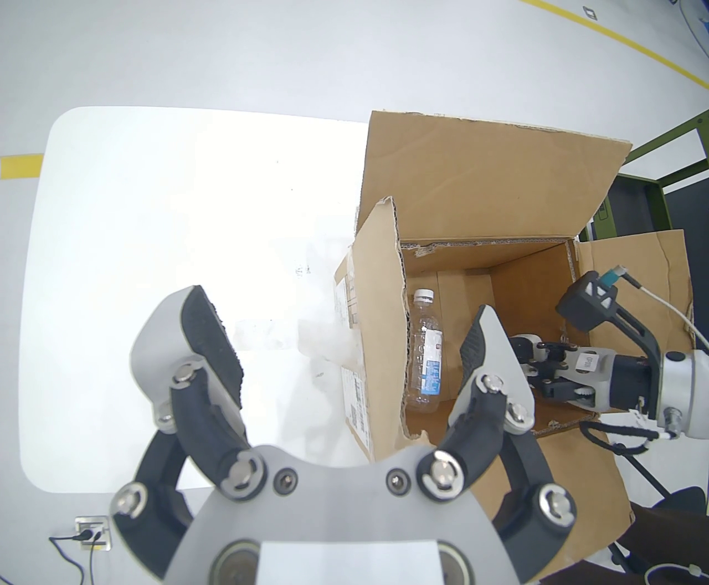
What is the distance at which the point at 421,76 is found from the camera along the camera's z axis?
49.98 inches

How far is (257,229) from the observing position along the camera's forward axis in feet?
1.382

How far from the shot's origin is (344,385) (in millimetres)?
404

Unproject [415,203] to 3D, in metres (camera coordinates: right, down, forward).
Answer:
(0.071, -0.093, 0.265)

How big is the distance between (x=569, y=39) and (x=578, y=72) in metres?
0.308

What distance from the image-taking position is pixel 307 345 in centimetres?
41.4

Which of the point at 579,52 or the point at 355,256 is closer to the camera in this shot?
the point at 355,256

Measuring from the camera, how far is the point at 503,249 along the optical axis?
357 millimetres

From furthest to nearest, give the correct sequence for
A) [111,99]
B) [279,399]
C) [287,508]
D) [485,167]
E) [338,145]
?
[111,99], [338,145], [279,399], [485,167], [287,508]

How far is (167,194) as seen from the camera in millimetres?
401

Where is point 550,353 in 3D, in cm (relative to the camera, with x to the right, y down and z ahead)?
(26.3, 7.4, 32.8)

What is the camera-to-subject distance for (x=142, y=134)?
40.3cm

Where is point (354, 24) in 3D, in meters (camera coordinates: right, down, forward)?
(0.042, -1.344, 1.227)

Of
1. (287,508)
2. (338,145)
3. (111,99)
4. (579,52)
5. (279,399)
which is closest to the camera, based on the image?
(287,508)

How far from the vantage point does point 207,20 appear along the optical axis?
3.511ft

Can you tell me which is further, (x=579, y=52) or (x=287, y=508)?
(x=579, y=52)

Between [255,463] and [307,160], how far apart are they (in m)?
0.477

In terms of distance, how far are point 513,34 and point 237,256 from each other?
2.224 meters

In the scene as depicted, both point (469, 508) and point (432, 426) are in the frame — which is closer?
point (469, 508)

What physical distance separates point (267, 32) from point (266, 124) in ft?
3.763

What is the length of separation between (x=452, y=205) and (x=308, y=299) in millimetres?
248

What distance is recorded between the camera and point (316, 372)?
0.411 metres

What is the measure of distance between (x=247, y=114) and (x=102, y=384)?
477 mm
